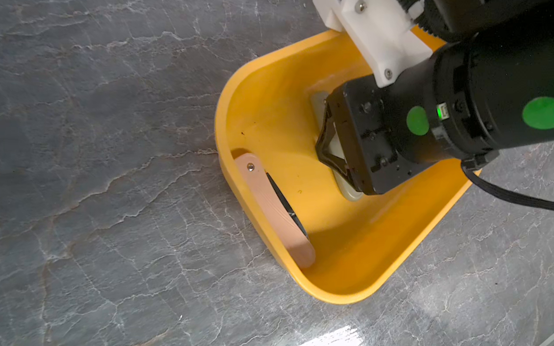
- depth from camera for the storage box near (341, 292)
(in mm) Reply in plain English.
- The depth is 192 mm.
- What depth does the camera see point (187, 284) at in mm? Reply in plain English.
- 220 mm, roughly.
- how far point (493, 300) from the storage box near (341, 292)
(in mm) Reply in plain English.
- It comes to 286 mm.
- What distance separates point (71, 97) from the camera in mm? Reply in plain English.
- That's 219 mm.
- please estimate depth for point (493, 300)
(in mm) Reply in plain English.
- It's 330 mm away.
